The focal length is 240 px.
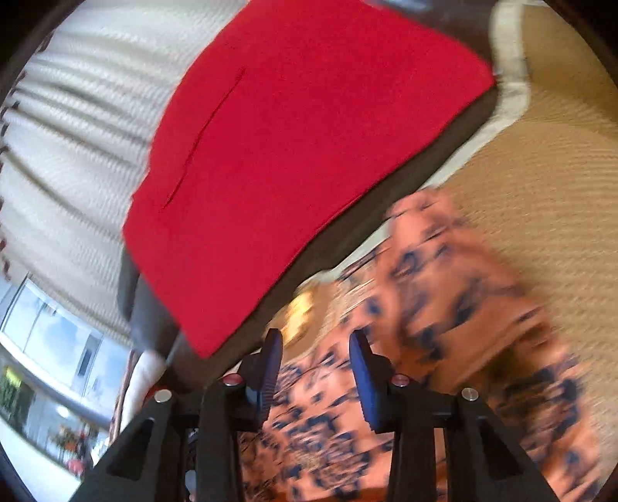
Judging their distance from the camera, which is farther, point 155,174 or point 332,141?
point 155,174

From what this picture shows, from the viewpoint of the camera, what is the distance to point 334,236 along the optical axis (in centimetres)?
34.1

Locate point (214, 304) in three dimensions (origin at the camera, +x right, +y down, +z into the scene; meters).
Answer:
(-0.207, 0.073, 0.470)

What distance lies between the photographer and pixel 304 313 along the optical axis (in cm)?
33.1

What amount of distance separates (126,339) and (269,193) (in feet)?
4.790

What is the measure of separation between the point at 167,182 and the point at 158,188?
0.140 feet

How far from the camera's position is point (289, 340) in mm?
330

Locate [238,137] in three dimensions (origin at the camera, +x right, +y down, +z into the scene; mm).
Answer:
(-125, -225, 342)

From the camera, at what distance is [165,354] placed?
700mm

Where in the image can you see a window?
(46, 340)

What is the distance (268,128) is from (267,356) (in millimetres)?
347

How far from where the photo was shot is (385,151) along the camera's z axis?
0.909 feet

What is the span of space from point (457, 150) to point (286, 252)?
295mm

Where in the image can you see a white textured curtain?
(77, 154)

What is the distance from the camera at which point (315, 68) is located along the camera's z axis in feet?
0.879

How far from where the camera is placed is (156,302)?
607mm

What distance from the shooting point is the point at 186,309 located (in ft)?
1.677

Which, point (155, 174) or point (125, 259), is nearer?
point (155, 174)

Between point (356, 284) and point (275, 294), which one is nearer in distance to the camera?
point (356, 284)
